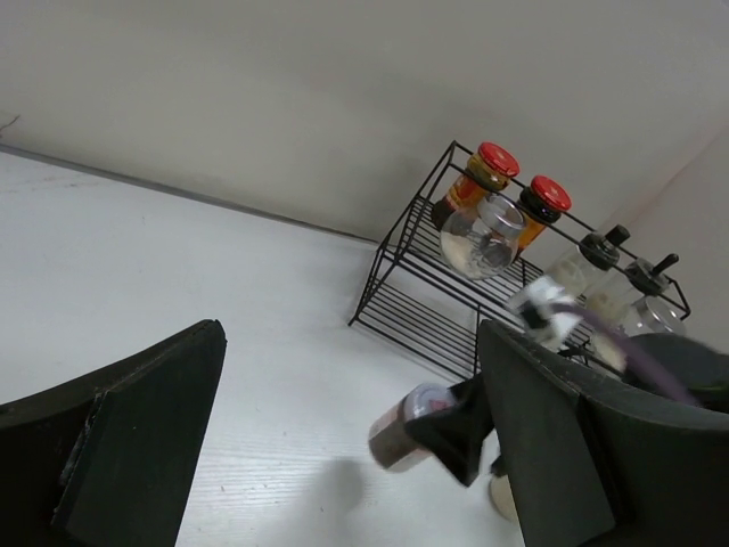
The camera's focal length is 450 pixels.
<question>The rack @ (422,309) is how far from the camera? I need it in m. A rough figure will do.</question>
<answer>About 0.76 metres from the camera.</answer>
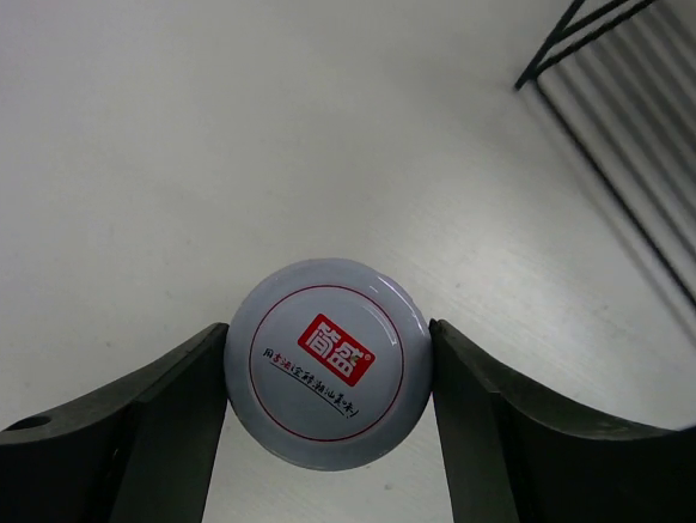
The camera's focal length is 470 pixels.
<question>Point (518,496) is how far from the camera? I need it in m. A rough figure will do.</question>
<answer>About 0.07 metres from the camera.</answer>
